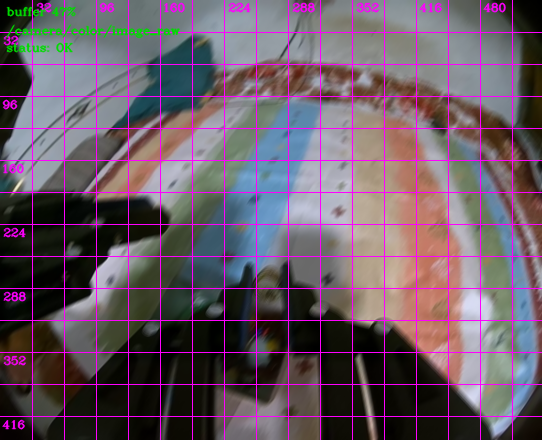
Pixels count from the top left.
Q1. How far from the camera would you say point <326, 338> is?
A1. 6.1 cm.

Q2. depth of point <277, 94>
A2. 66.5 cm.

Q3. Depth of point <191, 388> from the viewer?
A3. 4.1 cm.

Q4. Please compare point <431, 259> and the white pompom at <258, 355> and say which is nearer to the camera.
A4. The white pompom at <258, 355>.

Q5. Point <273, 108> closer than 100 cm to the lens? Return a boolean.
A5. True

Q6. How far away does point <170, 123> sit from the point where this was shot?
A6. 62.3 cm.

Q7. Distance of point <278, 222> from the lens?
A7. 31.9 cm.

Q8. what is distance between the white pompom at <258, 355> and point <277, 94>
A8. 77.3 cm.

